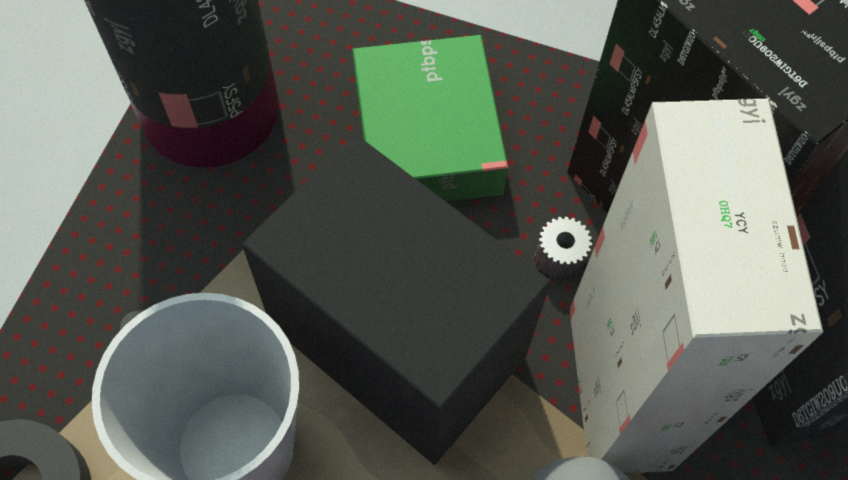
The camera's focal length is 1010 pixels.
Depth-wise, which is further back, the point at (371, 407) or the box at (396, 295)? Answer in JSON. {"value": "point at (371, 407)"}
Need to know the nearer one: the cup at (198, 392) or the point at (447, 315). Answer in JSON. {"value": "point at (447, 315)"}
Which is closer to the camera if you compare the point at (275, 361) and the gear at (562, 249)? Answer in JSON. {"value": "point at (275, 361)"}
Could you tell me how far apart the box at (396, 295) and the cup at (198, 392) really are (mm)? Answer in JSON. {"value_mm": 124}
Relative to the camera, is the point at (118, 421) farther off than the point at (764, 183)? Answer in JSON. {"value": true}
